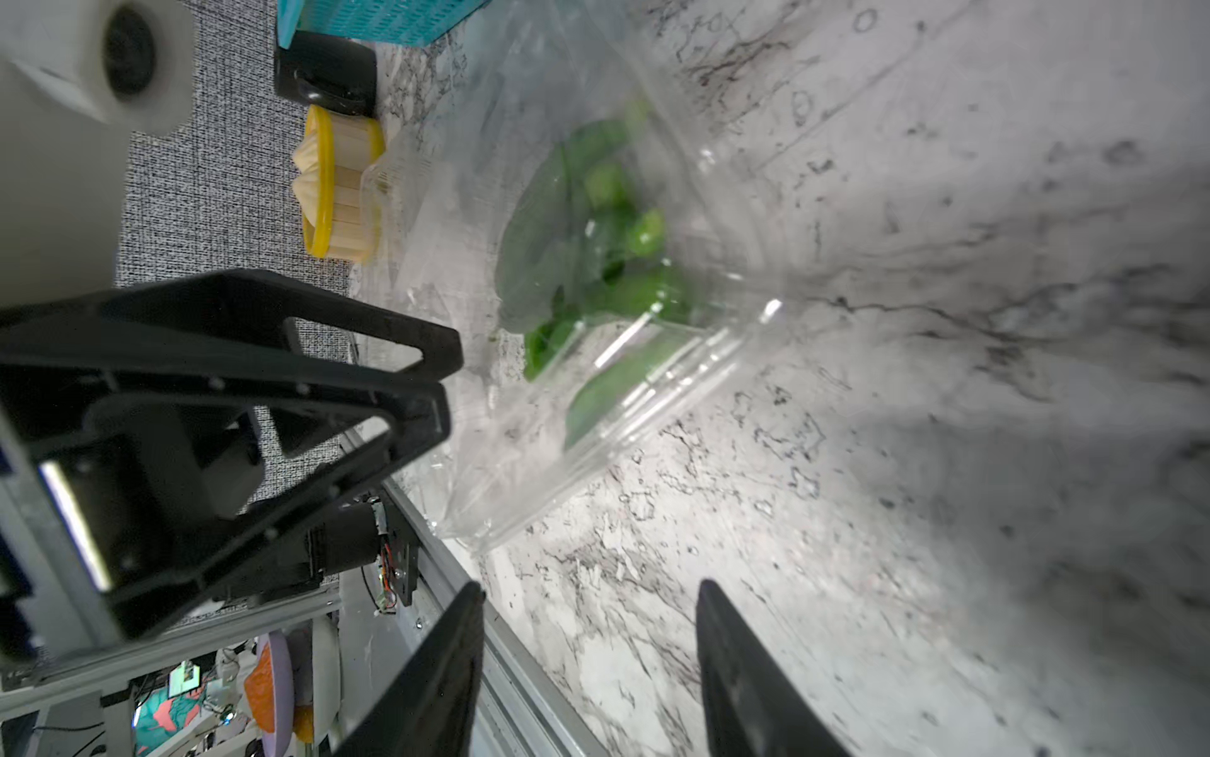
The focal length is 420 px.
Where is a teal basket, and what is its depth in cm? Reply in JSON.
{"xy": [384, 27], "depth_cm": 32.7}
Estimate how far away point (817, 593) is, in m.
0.128
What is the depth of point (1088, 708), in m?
0.087
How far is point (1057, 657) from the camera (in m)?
0.090
